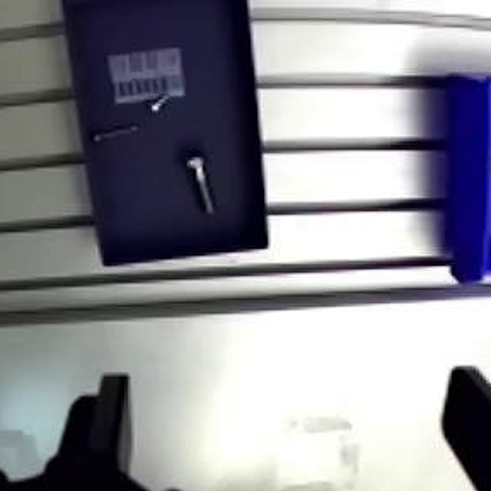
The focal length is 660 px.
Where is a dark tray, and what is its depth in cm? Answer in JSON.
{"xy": [157, 34], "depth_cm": 43.5}
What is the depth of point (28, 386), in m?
0.552
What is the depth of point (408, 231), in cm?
50.8
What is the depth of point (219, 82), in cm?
45.1
